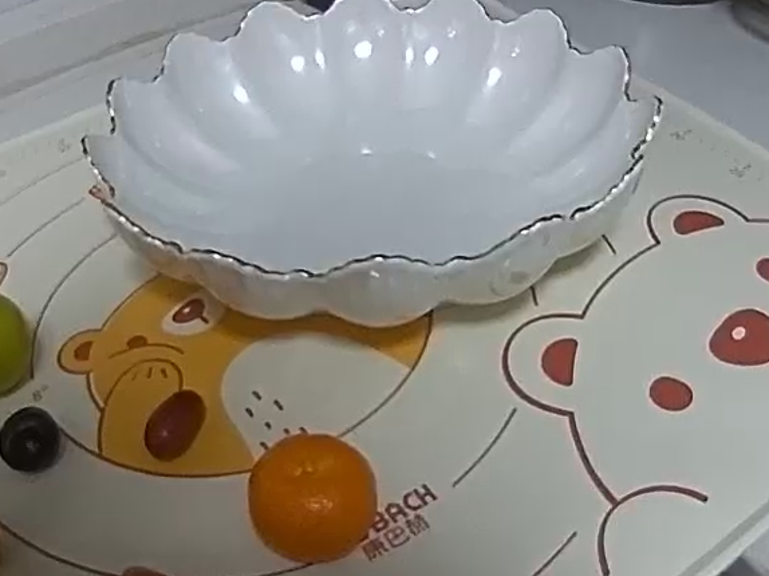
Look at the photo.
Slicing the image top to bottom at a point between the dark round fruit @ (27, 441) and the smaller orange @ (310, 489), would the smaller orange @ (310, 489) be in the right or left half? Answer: Right.
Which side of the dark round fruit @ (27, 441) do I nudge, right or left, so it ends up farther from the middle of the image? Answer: Right.
